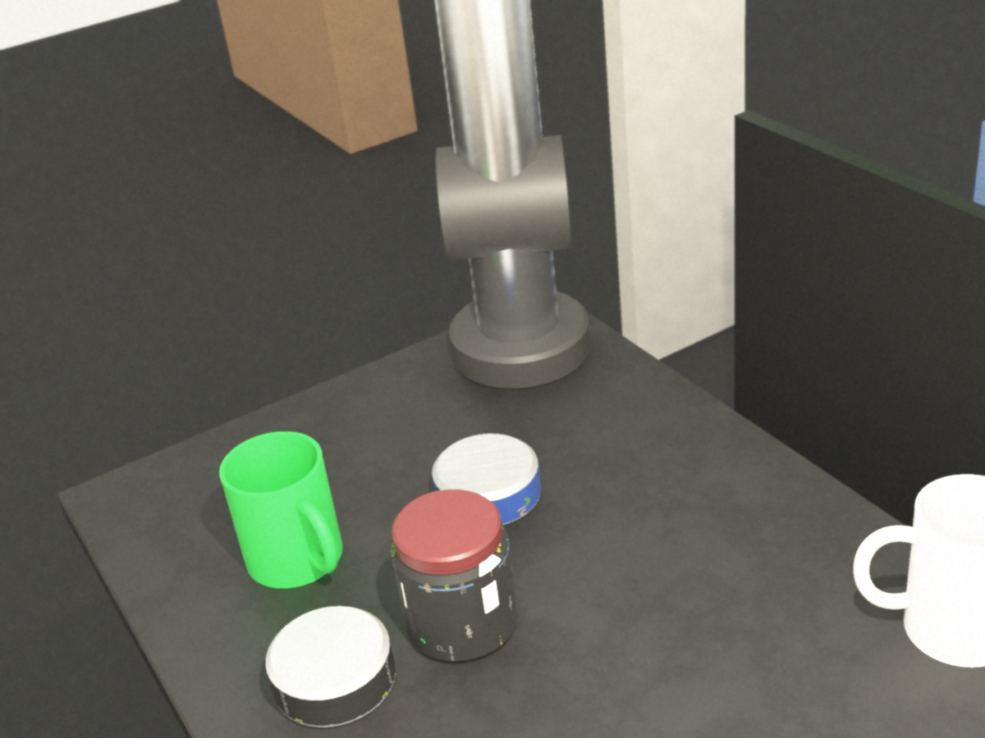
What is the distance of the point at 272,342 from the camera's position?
2.882 m

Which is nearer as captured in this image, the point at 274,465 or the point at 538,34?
the point at 274,465

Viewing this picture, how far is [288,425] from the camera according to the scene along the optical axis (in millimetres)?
1149

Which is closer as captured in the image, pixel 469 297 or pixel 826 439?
pixel 826 439

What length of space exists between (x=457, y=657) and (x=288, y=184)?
2.848 metres

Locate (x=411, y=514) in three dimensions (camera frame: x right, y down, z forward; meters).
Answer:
(-0.056, 0.100, 0.875)

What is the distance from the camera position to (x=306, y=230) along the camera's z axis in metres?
3.333

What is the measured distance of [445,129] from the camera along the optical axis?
3785 millimetres

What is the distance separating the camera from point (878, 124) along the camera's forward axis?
3.498m

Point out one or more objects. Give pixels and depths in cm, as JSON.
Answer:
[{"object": "can", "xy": [492, 472], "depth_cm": 100.4}, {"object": "jar", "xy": [454, 575], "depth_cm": 84.3}]

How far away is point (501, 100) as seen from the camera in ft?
3.396

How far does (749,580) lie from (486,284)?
14.35 inches

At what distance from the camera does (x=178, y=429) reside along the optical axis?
263.4cm

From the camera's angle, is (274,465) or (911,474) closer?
(274,465)

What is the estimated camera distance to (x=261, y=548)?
0.950 meters

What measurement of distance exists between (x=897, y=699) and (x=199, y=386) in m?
2.144

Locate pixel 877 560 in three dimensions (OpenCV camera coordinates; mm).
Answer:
(281, 140, 927)

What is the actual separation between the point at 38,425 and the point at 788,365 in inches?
71.49
